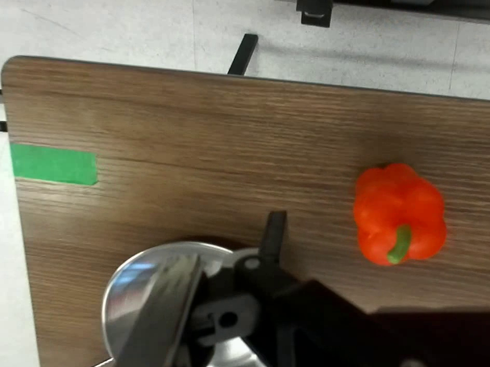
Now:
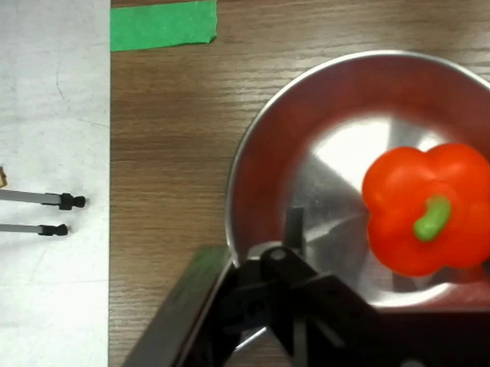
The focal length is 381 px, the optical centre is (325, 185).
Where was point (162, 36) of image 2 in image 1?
[54, 173]
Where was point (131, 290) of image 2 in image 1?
[49, 333]
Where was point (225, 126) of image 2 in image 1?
[106, 246]
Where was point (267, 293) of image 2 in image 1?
on the gripper
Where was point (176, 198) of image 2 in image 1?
[75, 285]
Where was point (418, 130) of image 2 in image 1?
hidden
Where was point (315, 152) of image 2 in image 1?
hidden
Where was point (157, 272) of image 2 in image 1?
[66, 326]
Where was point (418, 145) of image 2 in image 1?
hidden
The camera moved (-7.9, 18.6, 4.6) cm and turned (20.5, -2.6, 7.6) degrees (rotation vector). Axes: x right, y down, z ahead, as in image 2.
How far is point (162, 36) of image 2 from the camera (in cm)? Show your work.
Match in image 1: (54, 173)
Lens distortion: small
Without the rotation = (54, 173) rotated by (-20.5, 2.6, -7.6) degrees = (71, 349)
Shift in y = 349 - 36 = 313 px
Pixels from centre = 349 - 185 = 164 px
Depth = (focal length · move down - pixels from centre · move ahead) / shift = (381 · 18.6 - 164 · 4.6) / 313 = (7086.6 - 754.4) / 313 = 6332.2 / 313 = 20.2 cm
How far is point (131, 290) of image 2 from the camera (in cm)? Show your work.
Match in image 1: (49, 333)
Lens distortion: small
Without the rotation = (49, 333) rotated by (-20.5, 2.6, -7.6) degrees = (43, 562)
Shift in y = 562 - 290 = 272 px
Pixels from centre = 562 - 185 = 377 px
Depth = (focal length · move down - pixels from centre · move ahead) / shift = (381 · 18.6 - 377 · 4.6) / 272 = (7086.6 - 1734.2) / 272 = 5352.4 / 272 = 19.7 cm
